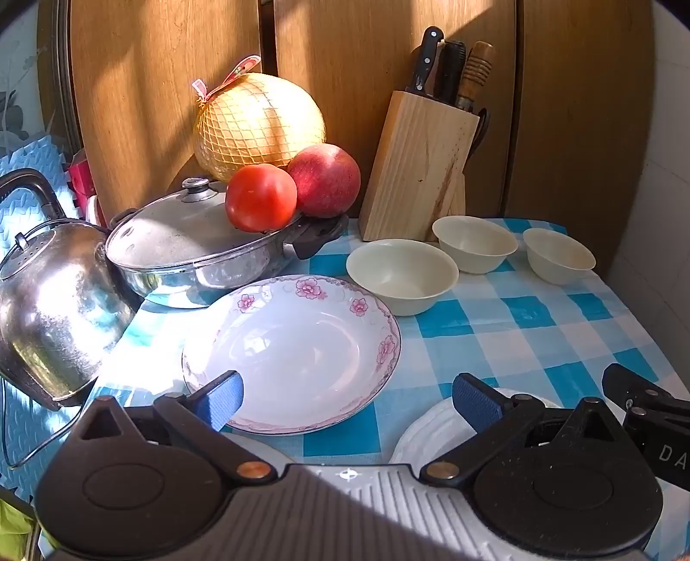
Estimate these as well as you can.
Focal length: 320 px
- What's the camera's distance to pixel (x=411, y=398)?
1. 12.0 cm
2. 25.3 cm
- 2.
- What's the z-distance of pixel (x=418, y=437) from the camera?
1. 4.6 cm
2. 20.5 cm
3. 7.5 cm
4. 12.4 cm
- 2.
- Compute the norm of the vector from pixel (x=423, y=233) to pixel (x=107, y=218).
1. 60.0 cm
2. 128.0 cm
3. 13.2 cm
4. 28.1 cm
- 1.
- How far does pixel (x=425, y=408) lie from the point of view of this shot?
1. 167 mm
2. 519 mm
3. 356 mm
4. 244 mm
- 4.
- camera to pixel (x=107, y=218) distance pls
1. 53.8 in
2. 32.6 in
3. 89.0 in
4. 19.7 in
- 4.
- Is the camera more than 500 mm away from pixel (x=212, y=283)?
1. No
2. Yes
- 1.
